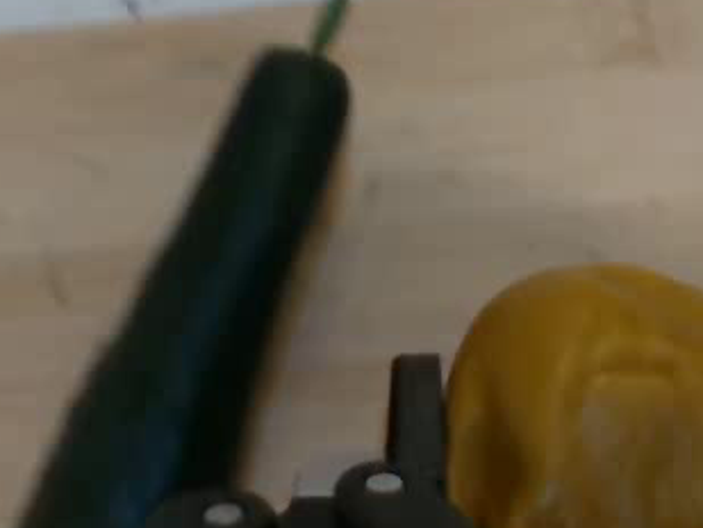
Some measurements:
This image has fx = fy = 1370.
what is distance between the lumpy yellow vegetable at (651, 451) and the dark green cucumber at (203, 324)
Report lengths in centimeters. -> 8.7 cm
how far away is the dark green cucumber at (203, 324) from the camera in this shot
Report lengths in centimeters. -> 21.6 cm
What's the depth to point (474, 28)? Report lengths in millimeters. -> 259 mm
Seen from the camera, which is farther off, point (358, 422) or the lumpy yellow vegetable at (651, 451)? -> point (358, 422)
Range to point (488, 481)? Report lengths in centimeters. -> 15.9 cm
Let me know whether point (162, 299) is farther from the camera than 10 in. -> no
